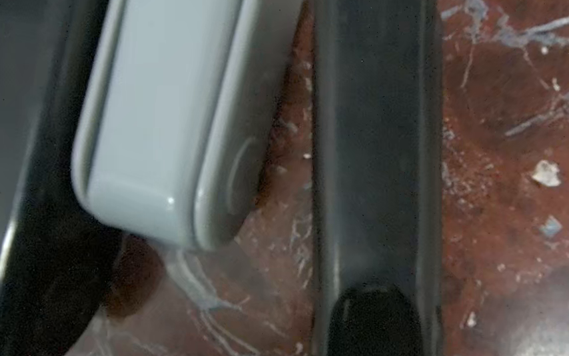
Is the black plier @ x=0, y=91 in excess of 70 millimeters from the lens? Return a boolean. True
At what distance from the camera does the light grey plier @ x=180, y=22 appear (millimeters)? 82 millimeters
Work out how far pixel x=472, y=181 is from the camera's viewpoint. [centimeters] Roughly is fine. 10 centimeters
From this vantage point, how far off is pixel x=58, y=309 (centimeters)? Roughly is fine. 11 centimeters
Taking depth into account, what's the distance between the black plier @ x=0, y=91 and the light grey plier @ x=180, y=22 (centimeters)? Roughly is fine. 3 centimeters
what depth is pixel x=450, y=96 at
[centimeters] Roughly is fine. 10 centimeters
